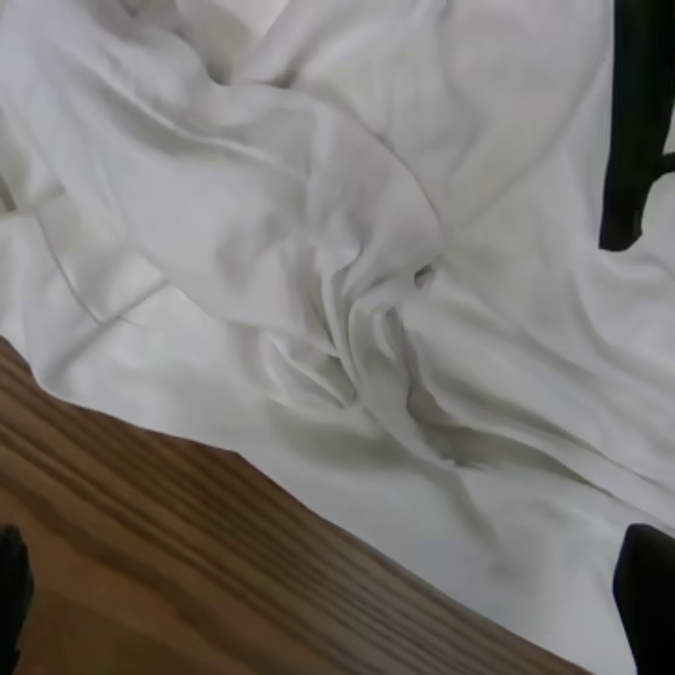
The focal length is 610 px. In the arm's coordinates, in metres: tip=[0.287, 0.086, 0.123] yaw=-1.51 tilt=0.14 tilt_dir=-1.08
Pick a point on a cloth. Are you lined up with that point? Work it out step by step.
Cloth: pixel (248, 197)
Going straight down, the gripper lands at: (280, 285)
Error right in the picture ≈ -0.010 m
Error up in the picture ≈ 0.032 m
Picture right, in the arm's axes = (cos(yaw), sin(yaw)) = (cos(-1.51), sin(-1.51)) = (0.061, -0.998)
Picture up, in the arm's axes = (-sin(yaw), cos(yaw)) = (0.998, 0.061)
Move = error right × picture right + error up × picture up = -0.010 × (0.061, -0.998) + 0.032 × (0.998, 0.061) = (0.031, 0.012) m
Target = tip + move = (0.287, 0.086) + (0.031, 0.012) = (0.318, 0.098) m
Length of the move = √(0.031² + 0.012²) = 0.033 m
Lined up (within 0.02 m)? 0.033 ≥ 0.02, so no
